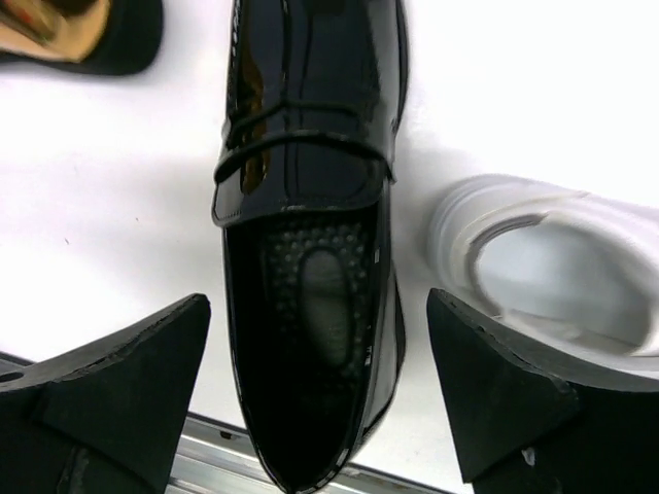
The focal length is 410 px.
Q1. The white sneaker — how far ahead of the fingertips along the approach axis? (Unit: meters) Tell me briefly.
A1. Roughly 0.052 m ahead of the tips.

Q2. The black dress shoe at [316, 92] — how far ahead of the fingertips along the approach axis? (Unit: meters) Tell me briefly.
A2. Roughly 0.078 m ahead of the tips.

Q3. Does the white sneaker lie on the left-hand or right-hand side of the gripper? Tell me briefly.
A3. Right for the white sneaker.

